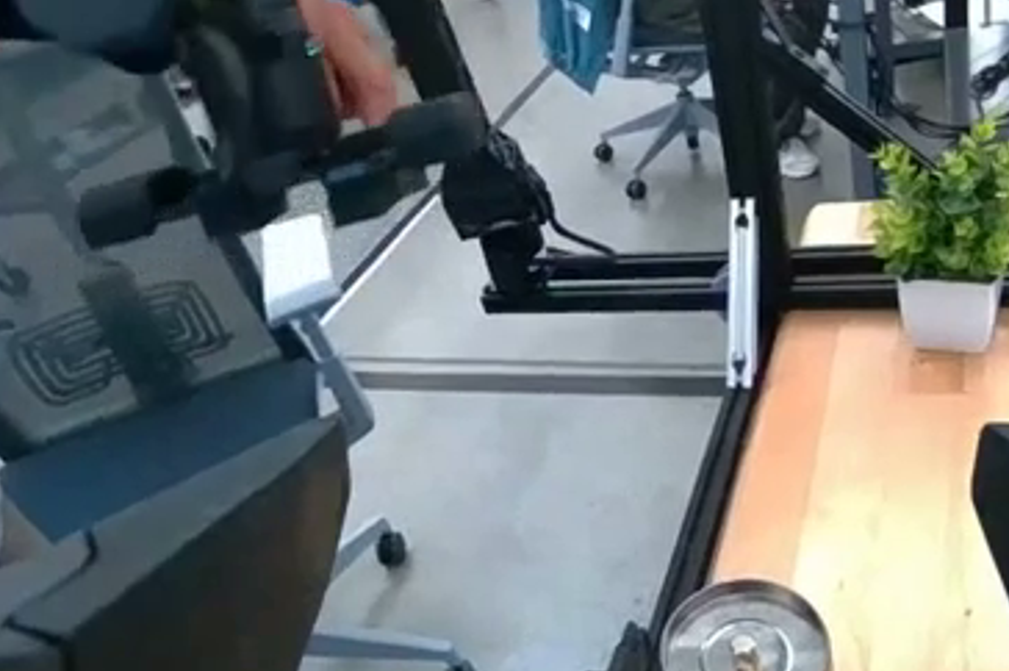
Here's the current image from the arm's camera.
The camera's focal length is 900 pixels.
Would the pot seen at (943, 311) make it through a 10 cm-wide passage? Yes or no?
yes
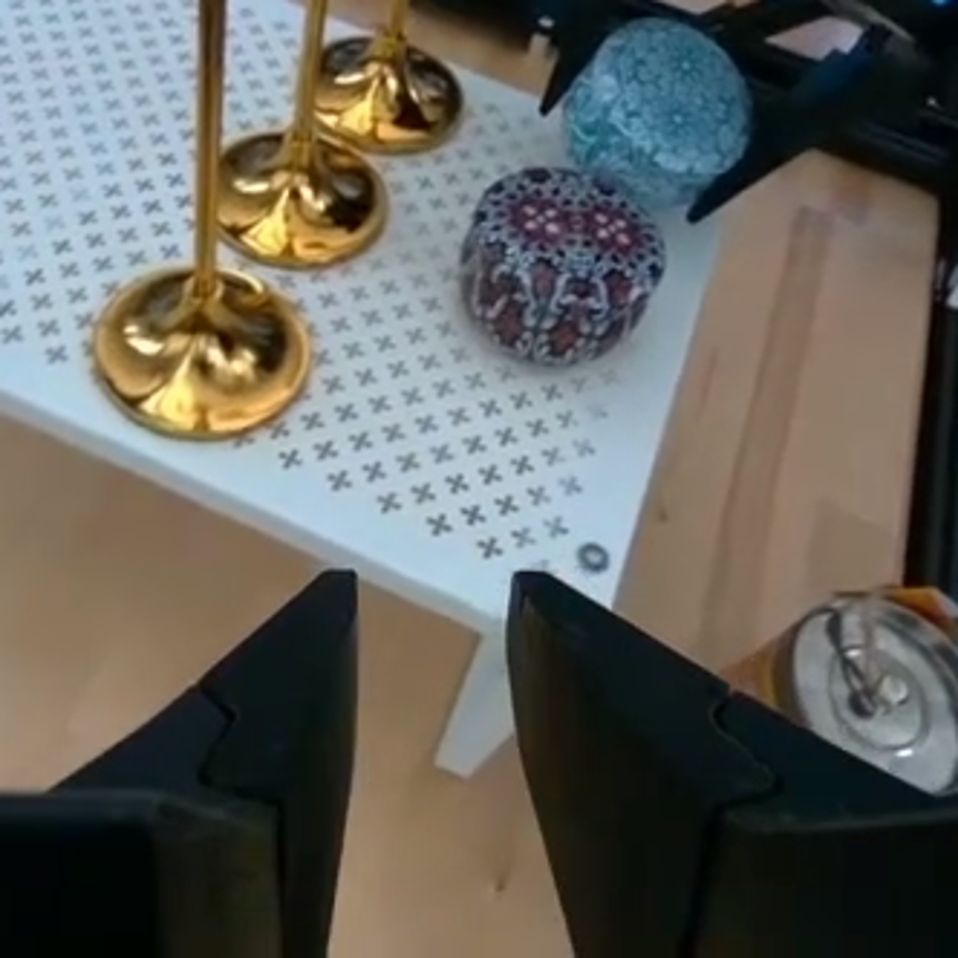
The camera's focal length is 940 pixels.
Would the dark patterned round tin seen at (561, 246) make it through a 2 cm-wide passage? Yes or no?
no
